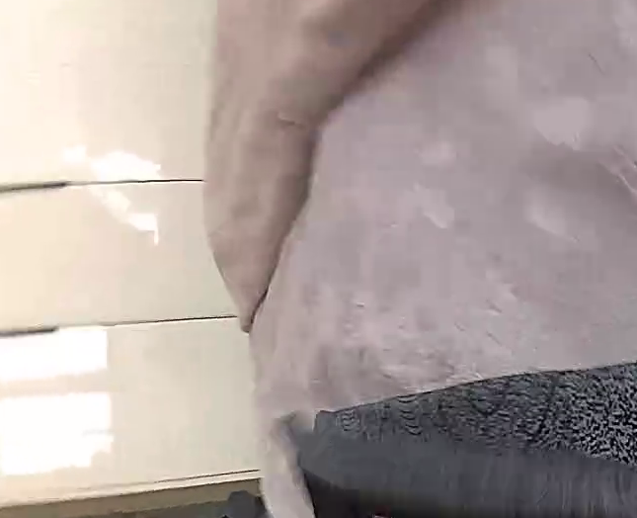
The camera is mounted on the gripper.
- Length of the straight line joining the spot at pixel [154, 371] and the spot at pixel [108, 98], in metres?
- 0.77 metres
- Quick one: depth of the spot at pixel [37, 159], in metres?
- 1.55 metres
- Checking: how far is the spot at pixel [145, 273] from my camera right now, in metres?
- 1.56 metres
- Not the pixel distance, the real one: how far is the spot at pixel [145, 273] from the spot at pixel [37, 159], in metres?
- 0.46 metres
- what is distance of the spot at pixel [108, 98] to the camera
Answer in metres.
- 1.64 metres
